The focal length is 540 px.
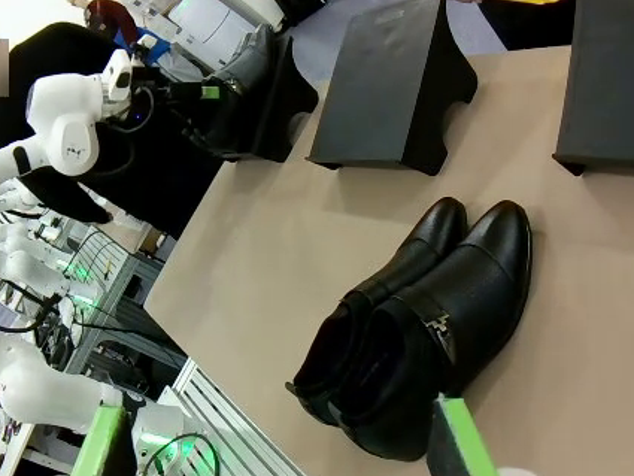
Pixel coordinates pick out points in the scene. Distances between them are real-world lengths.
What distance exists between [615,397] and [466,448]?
319mm

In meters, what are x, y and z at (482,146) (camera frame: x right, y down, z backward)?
(0.199, -0.109, -0.626)

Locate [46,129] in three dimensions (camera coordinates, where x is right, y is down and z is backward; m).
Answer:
(-0.446, -0.188, -0.817)

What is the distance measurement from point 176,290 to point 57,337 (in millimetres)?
1458

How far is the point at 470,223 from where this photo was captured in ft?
1.910

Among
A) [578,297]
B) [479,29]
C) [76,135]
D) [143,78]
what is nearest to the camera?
[578,297]

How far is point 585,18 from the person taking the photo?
1.480 ft

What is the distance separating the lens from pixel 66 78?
815 millimetres

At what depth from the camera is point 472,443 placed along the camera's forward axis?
4.99 inches

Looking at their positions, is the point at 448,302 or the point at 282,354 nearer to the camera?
the point at 448,302

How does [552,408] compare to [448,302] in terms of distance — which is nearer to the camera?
[552,408]

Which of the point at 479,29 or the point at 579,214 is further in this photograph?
the point at 479,29

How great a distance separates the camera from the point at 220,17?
12.762 feet

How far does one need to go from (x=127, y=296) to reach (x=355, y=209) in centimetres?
171.5

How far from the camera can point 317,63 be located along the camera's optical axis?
3.401 metres

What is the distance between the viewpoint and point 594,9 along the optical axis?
0.442 meters

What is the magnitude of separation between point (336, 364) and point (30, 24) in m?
4.565

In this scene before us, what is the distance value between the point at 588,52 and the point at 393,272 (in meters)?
0.291

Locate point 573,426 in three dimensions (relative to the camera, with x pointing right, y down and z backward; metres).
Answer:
(0.207, 0.145, -0.382)

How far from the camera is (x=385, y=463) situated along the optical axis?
499 millimetres

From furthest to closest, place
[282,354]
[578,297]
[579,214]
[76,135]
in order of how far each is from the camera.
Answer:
[76,135]
[282,354]
[579,214]
[578,297]

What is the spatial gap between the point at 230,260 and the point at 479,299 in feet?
1.924

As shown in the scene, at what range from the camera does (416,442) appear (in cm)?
46.0
